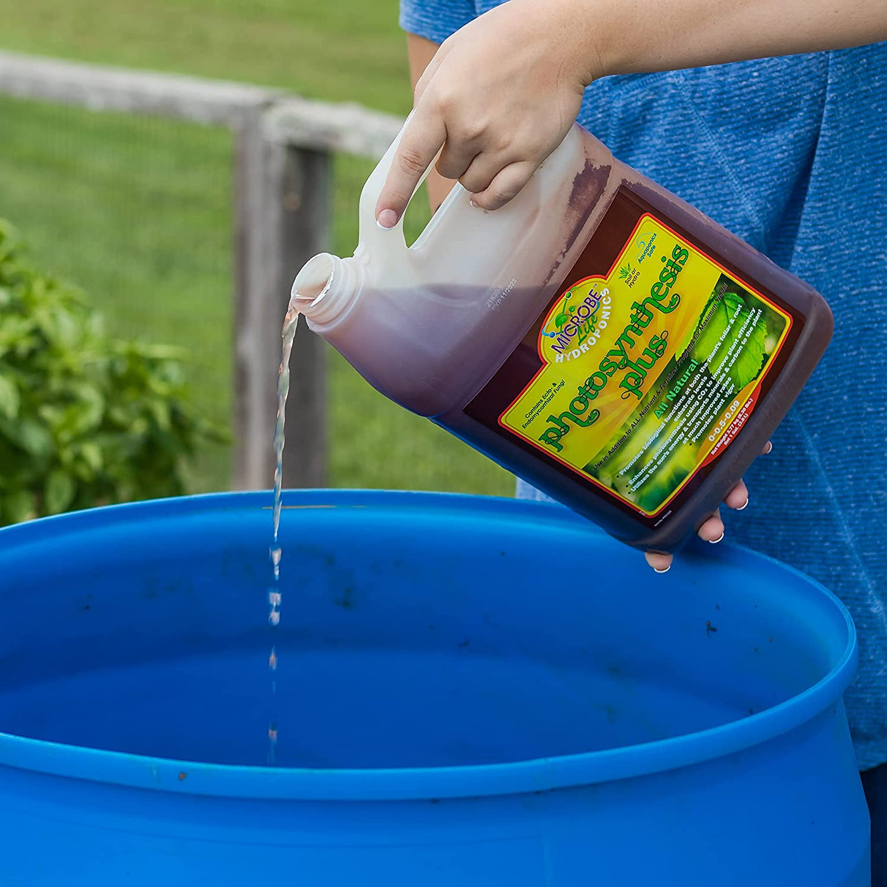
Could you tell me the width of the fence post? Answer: 0.13 m.
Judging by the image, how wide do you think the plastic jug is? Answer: 0.21 m.
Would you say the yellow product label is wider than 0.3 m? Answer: No.
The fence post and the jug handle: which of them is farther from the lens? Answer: The fence post.
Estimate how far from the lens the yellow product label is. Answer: 1.29 m.
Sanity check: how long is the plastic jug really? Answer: 0.31 m.
